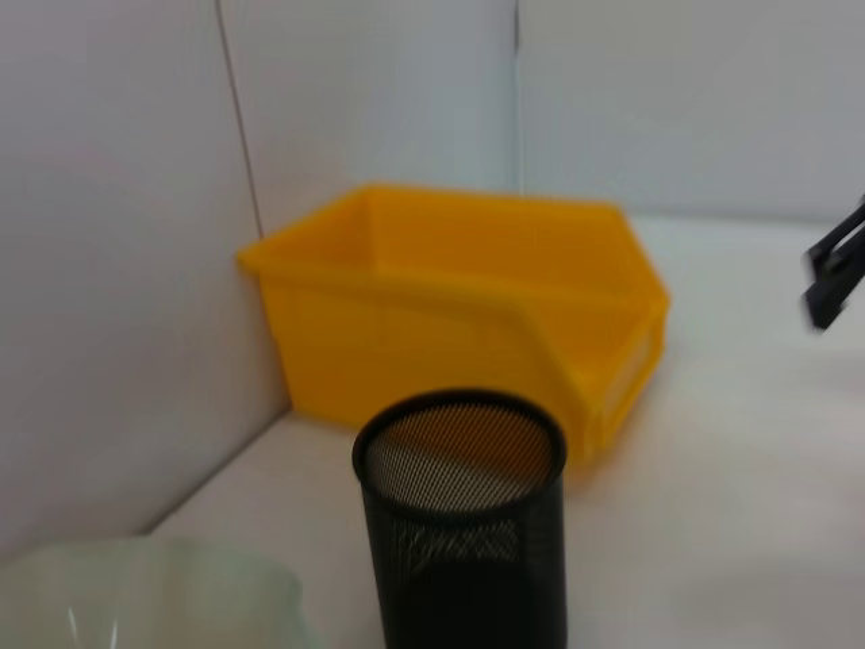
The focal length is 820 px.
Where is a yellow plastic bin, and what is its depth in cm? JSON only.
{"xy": [403, 291], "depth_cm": 43.3}
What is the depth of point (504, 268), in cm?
54.6
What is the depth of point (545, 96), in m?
0.805
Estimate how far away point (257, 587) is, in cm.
34.5
